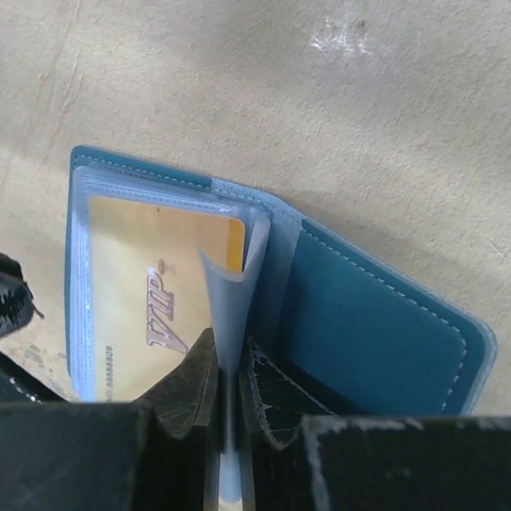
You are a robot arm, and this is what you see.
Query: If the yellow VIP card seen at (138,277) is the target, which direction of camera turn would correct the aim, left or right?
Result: Left
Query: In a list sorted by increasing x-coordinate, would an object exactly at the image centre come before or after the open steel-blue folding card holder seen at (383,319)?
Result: Before
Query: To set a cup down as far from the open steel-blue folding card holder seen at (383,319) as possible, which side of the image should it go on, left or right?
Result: Left
